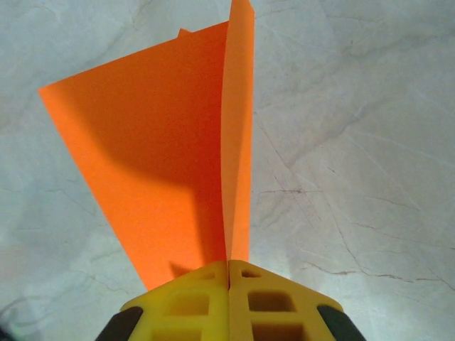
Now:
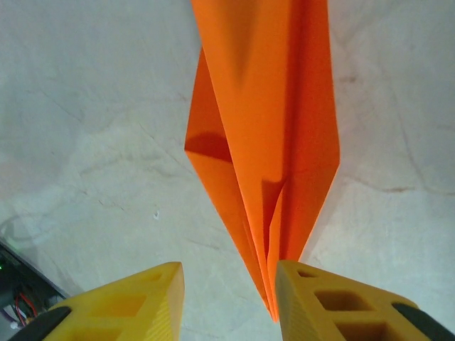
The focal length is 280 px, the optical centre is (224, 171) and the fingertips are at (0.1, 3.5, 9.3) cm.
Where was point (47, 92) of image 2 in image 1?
[66, 191]
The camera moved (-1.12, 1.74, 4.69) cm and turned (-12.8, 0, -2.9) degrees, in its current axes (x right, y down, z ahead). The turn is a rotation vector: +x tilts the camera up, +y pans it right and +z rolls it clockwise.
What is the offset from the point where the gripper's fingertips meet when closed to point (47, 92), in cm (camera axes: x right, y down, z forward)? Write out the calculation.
Same point in image 1: (66, 191)
Lens distortion: small
Corrected for the turn = (66, 191) rotated by (12.8, 0, 2.9) degrees = (65, 120)
Parallax in y = 120 - 92 = 28 px
Pixels from centre = 120 - 171 = -51 px
Depth = (focal length * move down - pixels from centre * move ahead) / parallax = (280 * 1.74 - (-51) * 4.69) / 28 = (487.2 - (-239.19)) / 28 = 726.39 / 28 = 25.9 cm
Right of the camera ≈ -16.6 cm
Down from the camera ≈ -7.4 cm
Offset = (right, down, depth) - fingertips = (-16.6, -7.4, 25.9) - (0.1, 3.5, 9.3) = (-16.7, -10.9, 16.6) cm
Between the fingers? no
